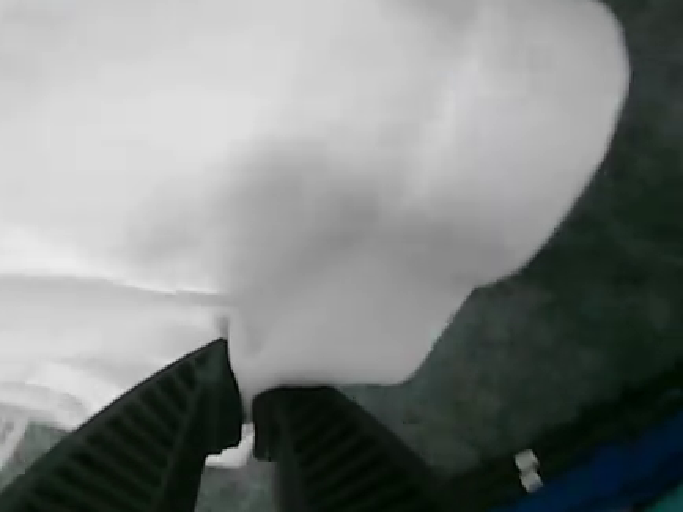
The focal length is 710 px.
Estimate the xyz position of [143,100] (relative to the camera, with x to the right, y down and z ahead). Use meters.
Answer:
(-0.033, -0.026, 0.116)

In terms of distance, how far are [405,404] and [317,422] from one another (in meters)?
0.052

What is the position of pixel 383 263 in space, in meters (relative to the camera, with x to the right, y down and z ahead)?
(0.008, 0.001, 0.130)

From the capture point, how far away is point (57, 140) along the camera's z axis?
0.393 feet

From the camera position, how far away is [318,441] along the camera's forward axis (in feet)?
0.341

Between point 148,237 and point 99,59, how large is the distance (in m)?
0.032

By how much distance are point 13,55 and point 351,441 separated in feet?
0.267

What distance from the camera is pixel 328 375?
12.9 centimetres

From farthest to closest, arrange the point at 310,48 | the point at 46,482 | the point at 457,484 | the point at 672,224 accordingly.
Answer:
1. the point at 457,484
2. the point at 672,224
3. the point at 310,48
4. the point at 46,482

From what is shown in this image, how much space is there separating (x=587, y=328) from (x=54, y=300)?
0.104 metres

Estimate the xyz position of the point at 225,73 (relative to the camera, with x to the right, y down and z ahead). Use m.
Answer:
(-0.019, -0.030, 0.114)

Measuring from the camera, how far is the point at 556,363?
0.488 ft

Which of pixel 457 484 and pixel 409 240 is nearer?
pixel 409 240

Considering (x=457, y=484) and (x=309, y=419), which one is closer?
(x=309, y=419)

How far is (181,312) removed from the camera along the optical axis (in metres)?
0.134

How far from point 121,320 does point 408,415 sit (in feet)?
0.215

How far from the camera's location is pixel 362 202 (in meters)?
0.124

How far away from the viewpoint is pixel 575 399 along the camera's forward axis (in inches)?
6.05

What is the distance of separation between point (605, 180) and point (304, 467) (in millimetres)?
71

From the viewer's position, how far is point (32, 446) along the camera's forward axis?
0.168 m

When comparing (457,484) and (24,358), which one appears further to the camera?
(457,484)

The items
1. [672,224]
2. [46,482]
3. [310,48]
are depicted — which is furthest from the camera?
[672,224]

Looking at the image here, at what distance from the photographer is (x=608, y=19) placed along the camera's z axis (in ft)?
0.371
